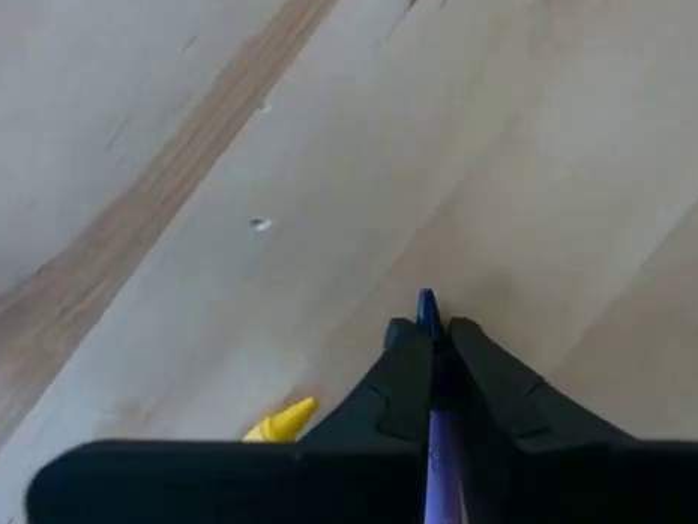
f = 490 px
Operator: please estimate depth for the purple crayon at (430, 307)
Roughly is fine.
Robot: About 9 centimetres
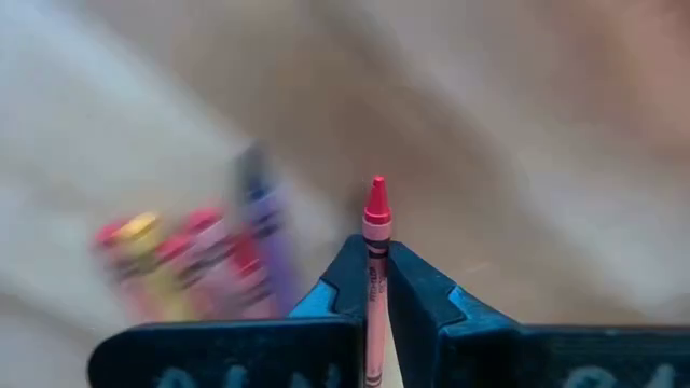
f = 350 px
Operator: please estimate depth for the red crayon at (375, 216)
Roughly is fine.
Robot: About 10 centimetres
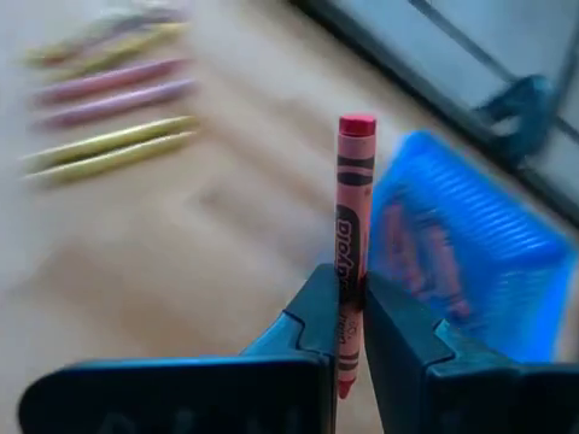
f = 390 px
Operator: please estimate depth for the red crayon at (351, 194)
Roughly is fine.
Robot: About 9 centimetres
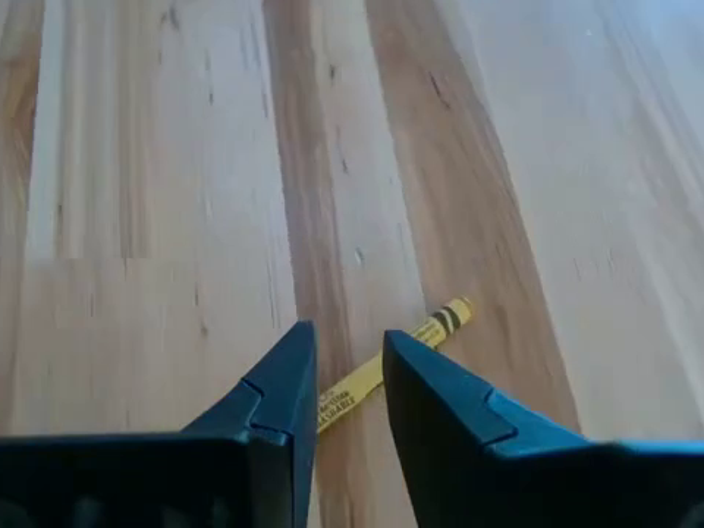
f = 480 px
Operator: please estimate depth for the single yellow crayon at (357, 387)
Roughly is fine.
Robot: About 15 centimetres
